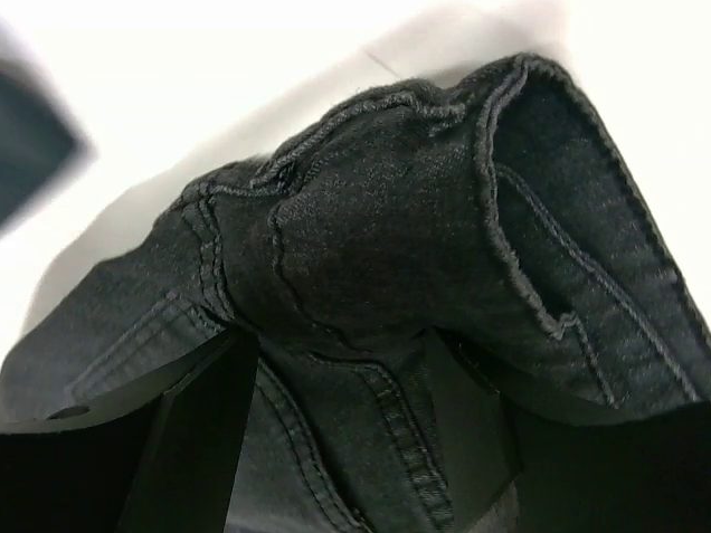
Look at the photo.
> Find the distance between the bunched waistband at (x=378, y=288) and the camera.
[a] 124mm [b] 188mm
[a] 124mm
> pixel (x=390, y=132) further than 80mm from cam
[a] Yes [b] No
[a] Yes
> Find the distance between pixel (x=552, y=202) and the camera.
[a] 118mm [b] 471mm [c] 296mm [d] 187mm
[a] 118mm
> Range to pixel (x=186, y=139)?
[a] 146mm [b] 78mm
[a] 146mm
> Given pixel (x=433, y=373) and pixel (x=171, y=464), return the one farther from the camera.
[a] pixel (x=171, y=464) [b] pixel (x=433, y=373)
[b] pixel (x=433, y=373)
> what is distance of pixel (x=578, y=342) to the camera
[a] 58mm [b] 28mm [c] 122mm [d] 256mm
[c] 122mm
